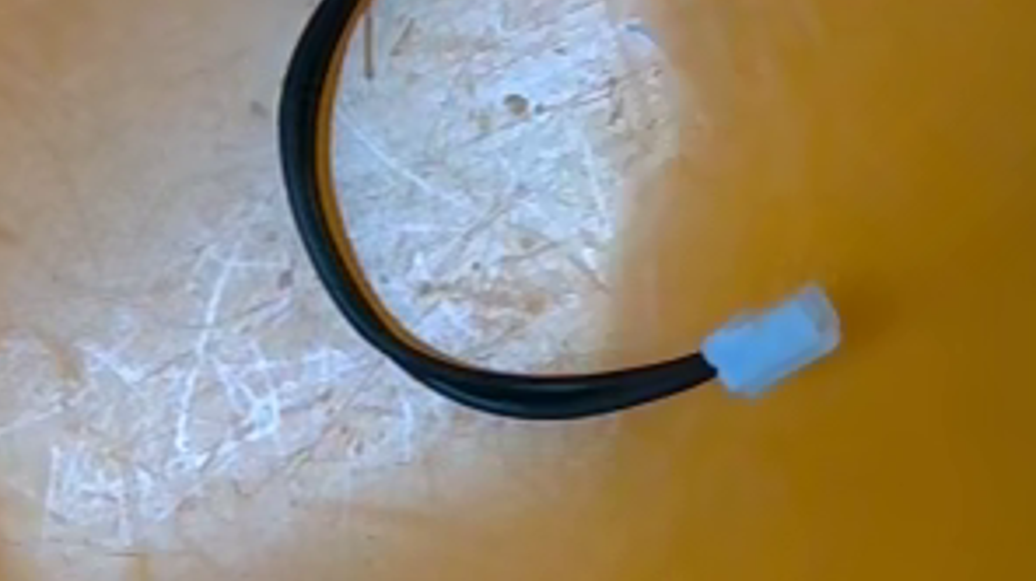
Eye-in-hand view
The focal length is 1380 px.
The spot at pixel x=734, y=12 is 0.00 meters above the table.
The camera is 0.11 meters above the table.
